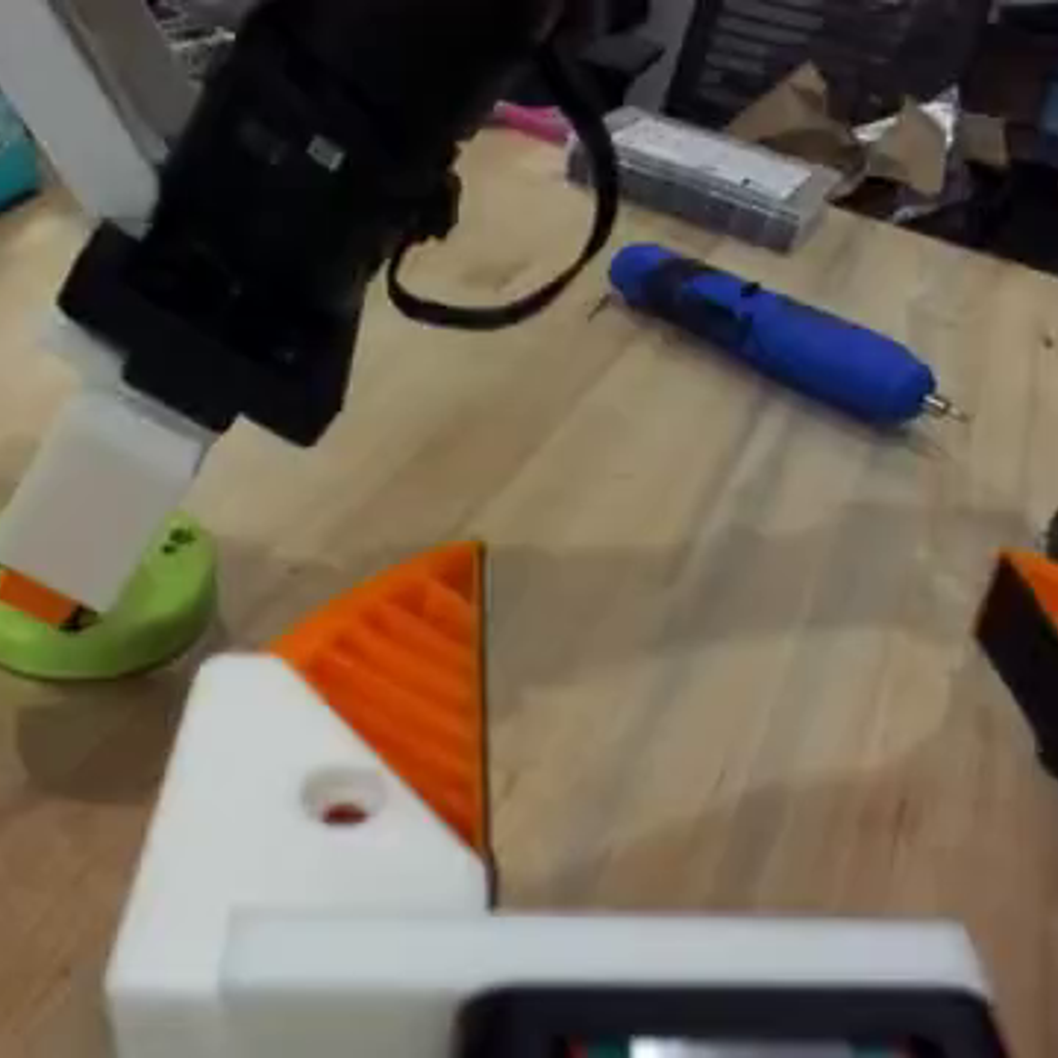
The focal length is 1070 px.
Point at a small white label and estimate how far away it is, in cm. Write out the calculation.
Position in the image: (665, 142)
Edges: (626, 129), (799, 185)
Span in the image = √((799 - 626)² + (185 - 129)²) = 182 px
True span ≈ 14.7 cm
Distance from the camera = focal length × true span / span in the image = 1070 × 14.7 / 182 = 86.4 cm
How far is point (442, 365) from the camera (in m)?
0.579
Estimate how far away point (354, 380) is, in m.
0.552
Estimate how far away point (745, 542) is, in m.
0.497
